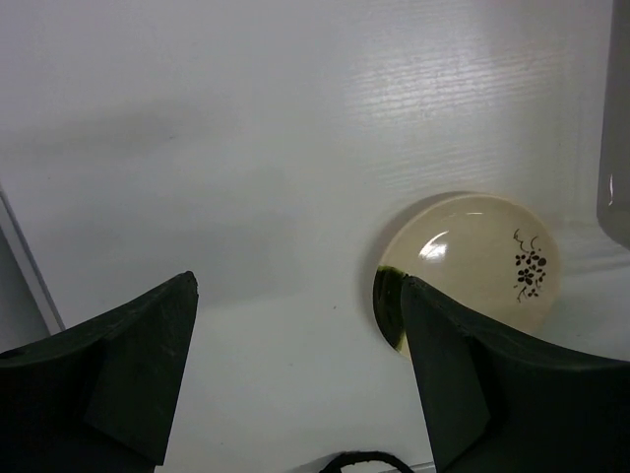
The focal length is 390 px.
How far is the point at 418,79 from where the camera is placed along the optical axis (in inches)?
10.50

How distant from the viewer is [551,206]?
301 millimetres

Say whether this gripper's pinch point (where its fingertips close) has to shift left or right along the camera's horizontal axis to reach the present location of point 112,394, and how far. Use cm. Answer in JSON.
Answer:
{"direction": "left", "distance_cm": 3.9}

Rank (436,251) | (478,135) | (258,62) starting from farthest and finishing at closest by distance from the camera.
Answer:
(436,251), (478,135), (258,62)

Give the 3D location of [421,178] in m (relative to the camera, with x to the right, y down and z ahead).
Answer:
(0.077, -0.043, 0.288)

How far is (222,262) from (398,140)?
0.160m

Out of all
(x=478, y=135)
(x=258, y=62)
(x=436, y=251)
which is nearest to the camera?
(x=258, y=62)

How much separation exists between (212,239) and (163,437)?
0.625 feet

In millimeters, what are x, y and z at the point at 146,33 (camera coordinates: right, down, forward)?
(-112, -132, 248)

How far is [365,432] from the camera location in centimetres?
35.9

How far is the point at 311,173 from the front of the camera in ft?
0.924

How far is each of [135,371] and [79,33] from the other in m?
0.247

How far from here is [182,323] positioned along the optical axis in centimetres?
13.0

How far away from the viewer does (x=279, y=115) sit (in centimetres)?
26.8

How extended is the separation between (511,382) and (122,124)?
27.8 centimetres

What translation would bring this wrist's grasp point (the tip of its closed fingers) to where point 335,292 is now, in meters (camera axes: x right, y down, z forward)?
(0.020, 0.026, 0.163)

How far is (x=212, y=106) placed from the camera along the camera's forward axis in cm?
26.4

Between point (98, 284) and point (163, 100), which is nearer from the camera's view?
point (163, 100)

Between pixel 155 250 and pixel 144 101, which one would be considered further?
pixel 155 250

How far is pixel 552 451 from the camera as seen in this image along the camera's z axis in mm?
61

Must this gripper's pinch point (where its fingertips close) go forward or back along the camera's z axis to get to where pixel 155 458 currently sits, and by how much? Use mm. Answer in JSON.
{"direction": "back", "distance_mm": 42}

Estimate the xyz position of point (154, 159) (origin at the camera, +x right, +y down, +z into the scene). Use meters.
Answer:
(-0.117, -0.055, 0.272)

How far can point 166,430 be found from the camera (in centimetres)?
11.7

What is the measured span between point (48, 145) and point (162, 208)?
8.6 cm

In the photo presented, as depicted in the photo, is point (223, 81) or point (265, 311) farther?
point (265, 311)

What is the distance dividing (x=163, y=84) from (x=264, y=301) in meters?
0.174

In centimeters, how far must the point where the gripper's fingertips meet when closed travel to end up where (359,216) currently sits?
15.4
